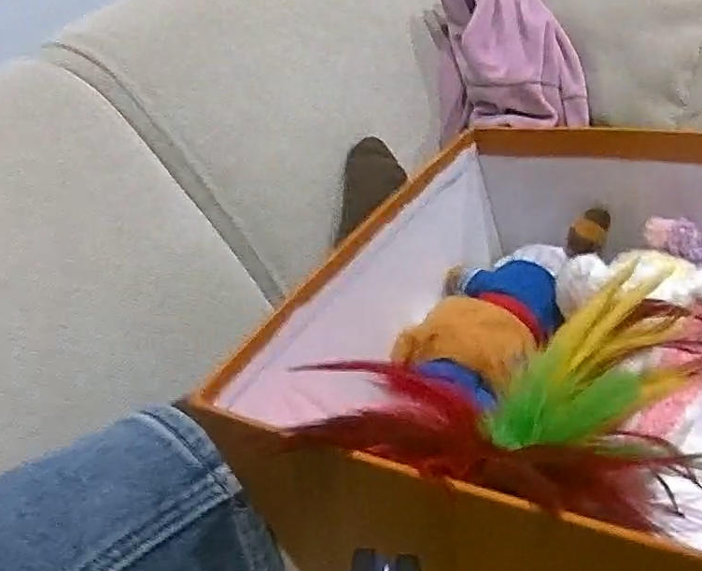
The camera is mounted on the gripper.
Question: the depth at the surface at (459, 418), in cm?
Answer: Approximately 23.1 centimetres

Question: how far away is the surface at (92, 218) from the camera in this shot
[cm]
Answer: Approximately 41.8 centimetres

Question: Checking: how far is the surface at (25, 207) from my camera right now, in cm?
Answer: Approximately 40.1 centimetres

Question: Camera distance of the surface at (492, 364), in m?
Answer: Approximately 0.296 metres

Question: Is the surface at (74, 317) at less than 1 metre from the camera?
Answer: Yes

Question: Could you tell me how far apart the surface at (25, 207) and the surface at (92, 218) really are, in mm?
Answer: Approximately 44 millimetres

